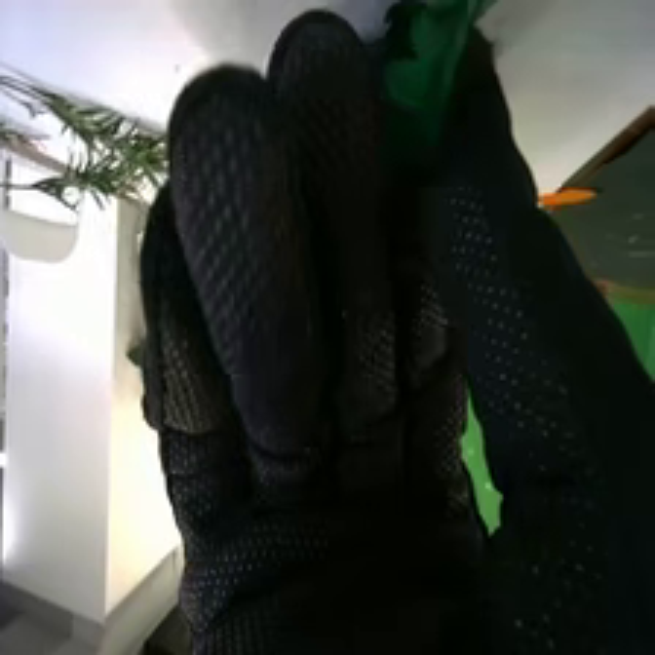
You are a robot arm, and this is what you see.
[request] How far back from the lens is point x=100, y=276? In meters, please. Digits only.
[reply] 2.567
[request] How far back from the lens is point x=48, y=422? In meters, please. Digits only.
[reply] 2.633
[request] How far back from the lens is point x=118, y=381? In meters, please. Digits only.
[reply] 2.621
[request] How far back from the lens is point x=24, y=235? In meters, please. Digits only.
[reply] 2.114
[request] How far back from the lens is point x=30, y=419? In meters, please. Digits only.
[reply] 2.660
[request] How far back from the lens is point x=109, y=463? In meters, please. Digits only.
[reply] 2.577
